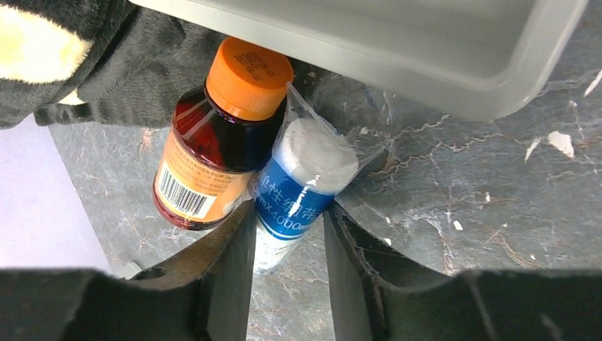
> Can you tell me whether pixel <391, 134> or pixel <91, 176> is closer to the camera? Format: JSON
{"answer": "pixel <391, 134>"}
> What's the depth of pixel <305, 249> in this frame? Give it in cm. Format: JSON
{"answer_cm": 18.5}
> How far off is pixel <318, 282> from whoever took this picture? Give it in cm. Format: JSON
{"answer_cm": 18.9}
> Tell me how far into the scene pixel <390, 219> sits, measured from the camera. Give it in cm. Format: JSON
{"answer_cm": 14.2}
